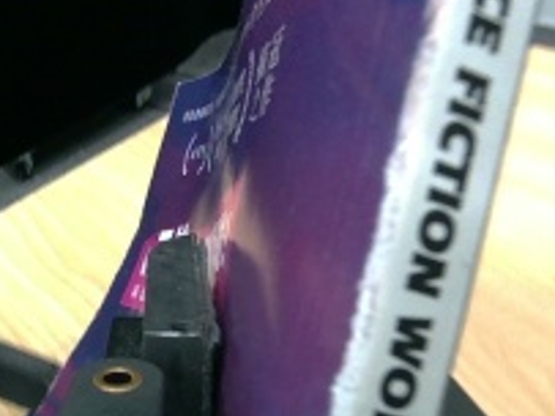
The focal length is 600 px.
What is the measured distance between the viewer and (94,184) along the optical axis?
402 mm

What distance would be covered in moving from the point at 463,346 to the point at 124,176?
244mm

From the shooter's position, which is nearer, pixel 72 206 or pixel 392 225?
pixel 392 225

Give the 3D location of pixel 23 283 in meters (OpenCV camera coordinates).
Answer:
(-0.151, 0.044, 0.333)

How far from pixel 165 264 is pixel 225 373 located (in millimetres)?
27

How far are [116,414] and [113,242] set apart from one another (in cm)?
29.8

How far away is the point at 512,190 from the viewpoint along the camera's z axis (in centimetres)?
34.3

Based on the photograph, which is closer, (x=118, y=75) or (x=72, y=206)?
(x=72, y=206)

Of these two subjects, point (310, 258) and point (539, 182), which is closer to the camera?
point (310, 258)

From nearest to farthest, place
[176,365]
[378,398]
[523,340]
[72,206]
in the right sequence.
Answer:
[378,398] → [176,365] → [523,340] → [72,206]

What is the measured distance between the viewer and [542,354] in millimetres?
260

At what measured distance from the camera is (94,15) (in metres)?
1.358

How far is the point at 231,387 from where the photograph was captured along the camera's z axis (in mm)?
78

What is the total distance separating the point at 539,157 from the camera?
361 millimetres

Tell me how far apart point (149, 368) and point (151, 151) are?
14.36 inches

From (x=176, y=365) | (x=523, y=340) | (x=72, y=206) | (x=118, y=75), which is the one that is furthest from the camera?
(x=118, y=75)

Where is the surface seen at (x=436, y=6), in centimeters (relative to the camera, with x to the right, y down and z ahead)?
(1.2, -1.5, 5.0)

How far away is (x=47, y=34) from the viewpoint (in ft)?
4.240

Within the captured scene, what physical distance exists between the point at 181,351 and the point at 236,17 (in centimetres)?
170.0

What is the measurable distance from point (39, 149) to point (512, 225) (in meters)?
1.432

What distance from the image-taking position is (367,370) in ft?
0.157

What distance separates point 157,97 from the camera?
1.741 metres

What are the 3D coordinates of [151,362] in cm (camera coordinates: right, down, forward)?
(-1.7, 2.1, 7.8)
